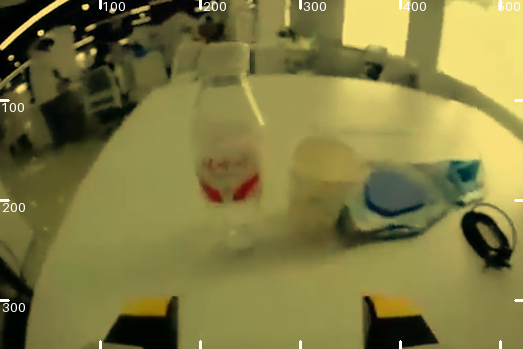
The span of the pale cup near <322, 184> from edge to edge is 5.5 cm.
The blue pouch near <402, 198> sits 25.3 cm from the camera.
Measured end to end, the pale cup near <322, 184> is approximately 9.2 cm.
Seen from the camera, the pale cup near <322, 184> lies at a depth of 17.6 cm.
